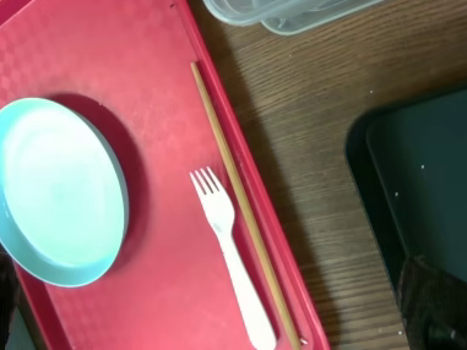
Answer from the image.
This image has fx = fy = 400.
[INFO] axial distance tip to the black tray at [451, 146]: 6 in
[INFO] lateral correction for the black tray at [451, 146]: right
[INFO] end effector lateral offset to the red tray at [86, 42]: 4 in left
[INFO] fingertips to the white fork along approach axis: 8 in
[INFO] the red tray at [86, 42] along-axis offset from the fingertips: 11 in
